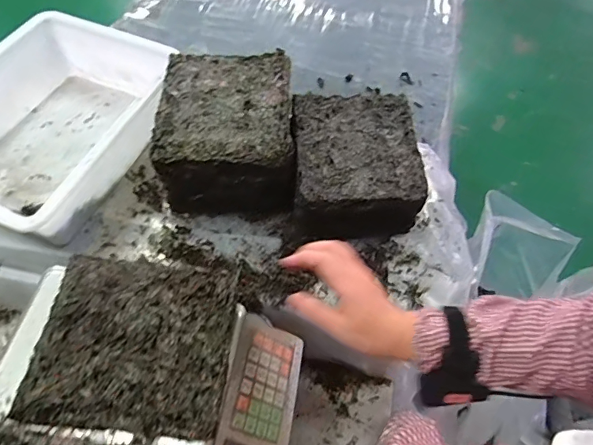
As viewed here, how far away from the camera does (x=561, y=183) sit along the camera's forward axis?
1.791 meters

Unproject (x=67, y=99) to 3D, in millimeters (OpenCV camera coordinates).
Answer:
(-401, -216, 809)

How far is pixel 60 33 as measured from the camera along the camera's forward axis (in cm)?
77.7

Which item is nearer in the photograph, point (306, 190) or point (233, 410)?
point (233, 410)

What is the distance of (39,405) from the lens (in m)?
0.434

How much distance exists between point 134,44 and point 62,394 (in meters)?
0.541

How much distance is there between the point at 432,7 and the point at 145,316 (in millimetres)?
1037

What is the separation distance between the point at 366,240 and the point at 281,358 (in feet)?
0.771

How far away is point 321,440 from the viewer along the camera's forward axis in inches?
26.95

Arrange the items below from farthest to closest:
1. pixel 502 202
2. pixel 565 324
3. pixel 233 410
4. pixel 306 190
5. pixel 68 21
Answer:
pixel 502 202
pixel 68 21
pixel 306 190
pixel 233 410
pixel 565 324

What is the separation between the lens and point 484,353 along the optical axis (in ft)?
1.451

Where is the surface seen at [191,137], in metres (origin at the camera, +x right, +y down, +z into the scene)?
(-0.137, -0.111, 0.603)

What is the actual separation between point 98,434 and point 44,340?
10.9 cm

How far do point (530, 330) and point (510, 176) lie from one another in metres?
1.582

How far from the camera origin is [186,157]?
588mm

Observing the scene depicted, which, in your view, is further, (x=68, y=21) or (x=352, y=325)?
(x=68, y=21)

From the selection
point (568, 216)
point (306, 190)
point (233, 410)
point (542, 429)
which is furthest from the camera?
point (568, 216)

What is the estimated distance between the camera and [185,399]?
443 mm

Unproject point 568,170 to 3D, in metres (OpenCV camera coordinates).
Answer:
(1.074, -0.204, 1.824)

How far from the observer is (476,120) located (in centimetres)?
188.4

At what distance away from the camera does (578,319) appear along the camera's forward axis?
41.2 centimetres

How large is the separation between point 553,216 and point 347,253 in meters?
1.554

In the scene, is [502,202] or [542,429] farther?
[502,202]
